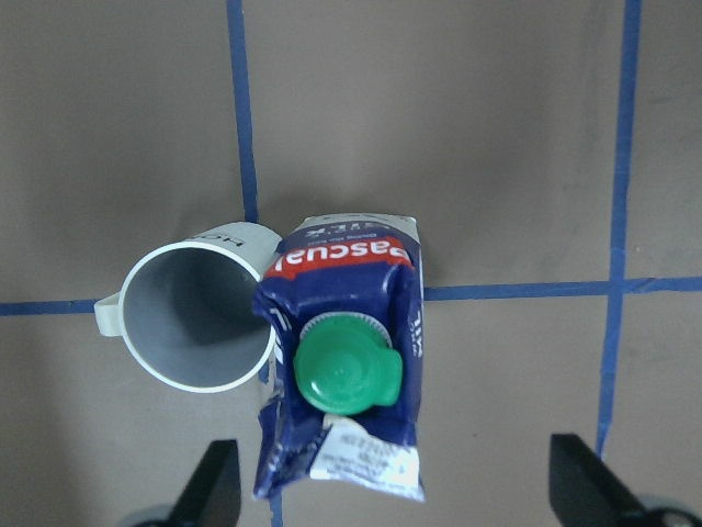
Right or left: which way to slide the gripper toward the cup at (183, 318)?
=> left
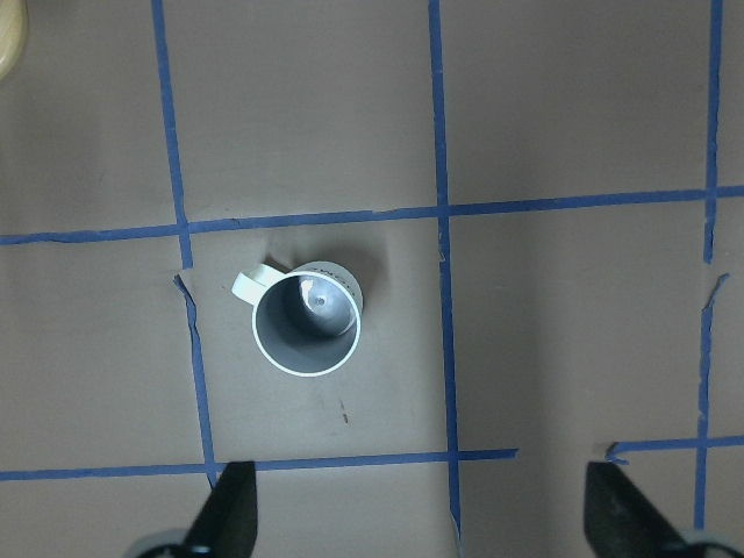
Right or left: which way to slide the gripper toward the cup at (306, 322)?
=> left
